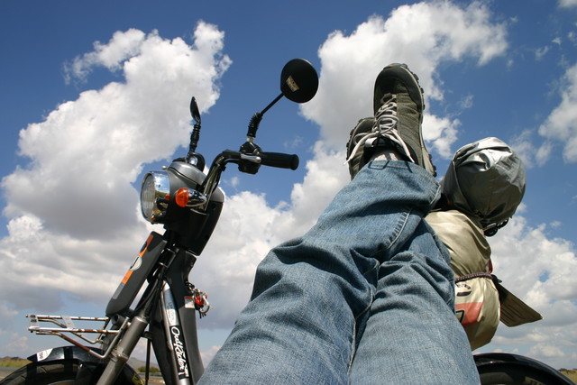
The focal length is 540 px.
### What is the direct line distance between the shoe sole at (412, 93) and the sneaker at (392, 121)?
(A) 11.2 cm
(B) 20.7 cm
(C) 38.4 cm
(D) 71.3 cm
B

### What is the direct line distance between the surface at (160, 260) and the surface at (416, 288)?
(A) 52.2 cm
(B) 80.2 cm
B

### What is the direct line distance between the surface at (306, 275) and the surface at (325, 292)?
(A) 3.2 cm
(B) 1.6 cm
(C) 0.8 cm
A

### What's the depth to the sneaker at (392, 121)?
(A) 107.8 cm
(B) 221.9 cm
A

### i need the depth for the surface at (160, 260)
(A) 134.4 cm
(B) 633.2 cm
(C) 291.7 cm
A

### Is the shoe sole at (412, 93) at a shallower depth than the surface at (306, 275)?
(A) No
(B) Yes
A

